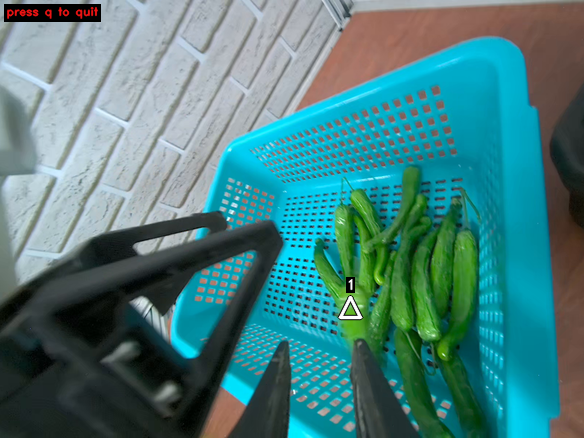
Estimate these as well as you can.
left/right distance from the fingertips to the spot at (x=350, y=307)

Right by 0.021 m

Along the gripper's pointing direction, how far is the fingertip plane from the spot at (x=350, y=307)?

About 0.110 m

